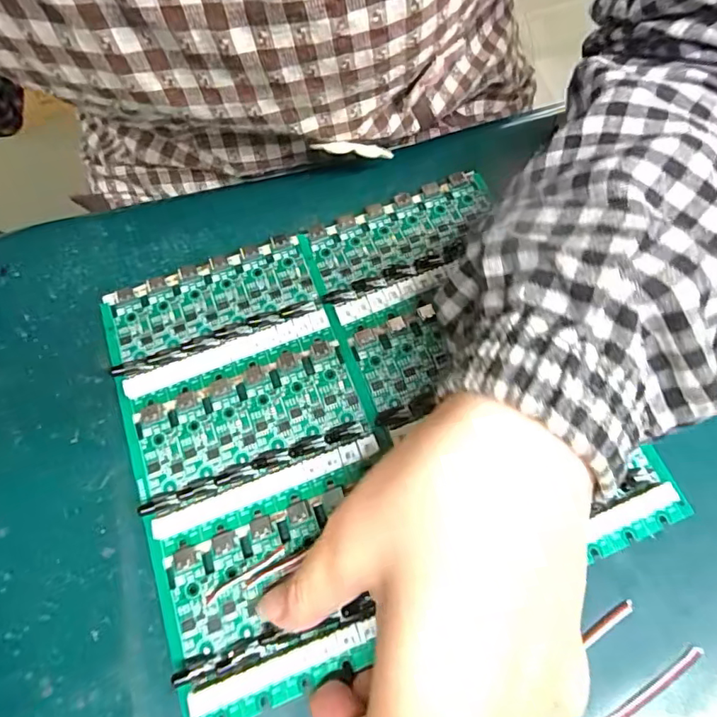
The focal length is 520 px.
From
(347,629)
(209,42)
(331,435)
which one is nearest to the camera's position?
(209,42)

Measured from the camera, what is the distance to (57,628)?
0.214 meters

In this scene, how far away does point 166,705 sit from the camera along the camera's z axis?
0.669 feet

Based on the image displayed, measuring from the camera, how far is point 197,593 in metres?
0.213

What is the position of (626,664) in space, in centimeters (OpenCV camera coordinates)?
(10.1, 11.5, 20.2)

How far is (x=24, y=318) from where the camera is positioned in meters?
0.259

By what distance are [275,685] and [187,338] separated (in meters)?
0.148

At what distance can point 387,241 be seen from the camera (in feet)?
0.862

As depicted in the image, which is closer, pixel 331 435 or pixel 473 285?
pixel 473 285

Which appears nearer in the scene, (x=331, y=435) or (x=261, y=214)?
(x=331, y=435)

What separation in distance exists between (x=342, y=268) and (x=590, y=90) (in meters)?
0.131

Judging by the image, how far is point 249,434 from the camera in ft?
0.761

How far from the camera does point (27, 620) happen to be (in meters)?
0.215

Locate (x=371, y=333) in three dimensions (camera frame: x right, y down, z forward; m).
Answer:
(0.006, -0.012, 0.247)

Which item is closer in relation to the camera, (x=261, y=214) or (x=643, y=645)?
(x=643, y=645)

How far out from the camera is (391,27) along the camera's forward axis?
180 millimetres

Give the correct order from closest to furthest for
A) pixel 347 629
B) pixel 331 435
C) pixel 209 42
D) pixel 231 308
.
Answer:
1. pixel 209 42
2. pixel 347 629
3. pixel 331 435
4. pixel 231 308

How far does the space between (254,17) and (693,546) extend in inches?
10.20

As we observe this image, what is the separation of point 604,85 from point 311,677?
0.806ft

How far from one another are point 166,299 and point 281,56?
0.127 metres

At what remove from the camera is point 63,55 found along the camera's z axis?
0.182m

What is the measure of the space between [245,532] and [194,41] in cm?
18.7

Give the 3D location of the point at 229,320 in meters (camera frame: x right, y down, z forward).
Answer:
(-0.062, -0.019, 0.252)
